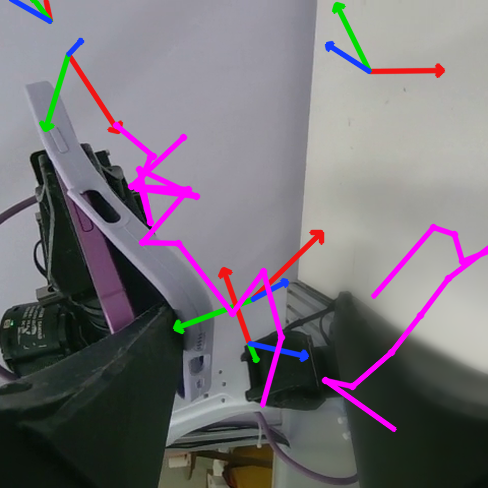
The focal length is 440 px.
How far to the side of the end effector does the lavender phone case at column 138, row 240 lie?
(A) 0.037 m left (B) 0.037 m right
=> (A)
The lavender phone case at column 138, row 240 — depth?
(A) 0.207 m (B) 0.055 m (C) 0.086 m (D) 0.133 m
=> (D)
